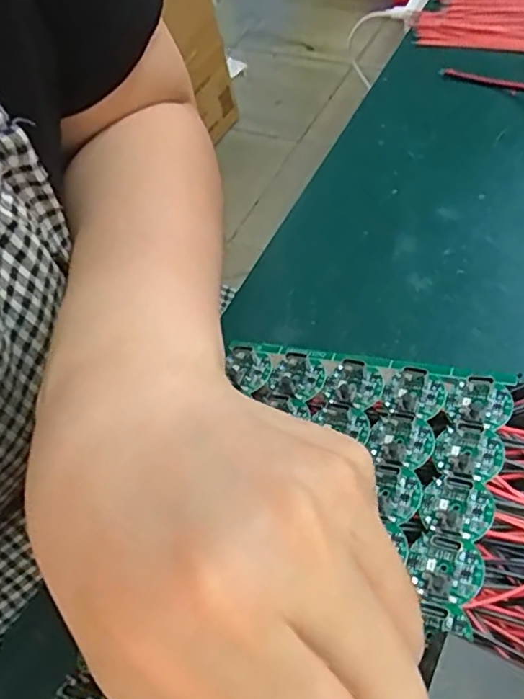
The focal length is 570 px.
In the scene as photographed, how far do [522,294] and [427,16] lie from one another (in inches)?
9.22

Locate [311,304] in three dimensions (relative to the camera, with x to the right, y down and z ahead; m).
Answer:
(0.024, -0.020, 0.259)

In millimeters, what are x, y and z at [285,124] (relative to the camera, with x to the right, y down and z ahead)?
(79, -643, 1702)

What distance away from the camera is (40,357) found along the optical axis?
0.205 m

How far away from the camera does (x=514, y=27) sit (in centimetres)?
37.3

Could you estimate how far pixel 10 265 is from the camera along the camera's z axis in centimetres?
19.3

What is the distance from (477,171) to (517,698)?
0.855ft

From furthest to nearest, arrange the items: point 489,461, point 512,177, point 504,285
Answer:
1. point 512,177
2. point 504,285
3. point 489,461

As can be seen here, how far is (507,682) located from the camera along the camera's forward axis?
0.383 ft

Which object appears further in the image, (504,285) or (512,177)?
(512,177)

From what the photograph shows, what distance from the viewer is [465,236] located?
272mm

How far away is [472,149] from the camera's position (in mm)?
309

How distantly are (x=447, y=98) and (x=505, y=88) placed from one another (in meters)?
0.035

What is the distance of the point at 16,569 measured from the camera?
29.4 cm

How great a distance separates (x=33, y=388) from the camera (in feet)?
0.673

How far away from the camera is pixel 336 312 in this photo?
0.255m

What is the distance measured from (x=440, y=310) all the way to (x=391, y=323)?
23mm

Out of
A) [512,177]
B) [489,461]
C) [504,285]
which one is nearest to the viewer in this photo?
[489,461]

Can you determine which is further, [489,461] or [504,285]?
[504,285]

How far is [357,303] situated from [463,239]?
6.5 centimetres

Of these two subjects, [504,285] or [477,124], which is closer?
[504,285]

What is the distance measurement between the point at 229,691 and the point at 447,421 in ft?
0.393

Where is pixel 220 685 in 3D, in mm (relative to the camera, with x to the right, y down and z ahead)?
(-6, 51, 85)
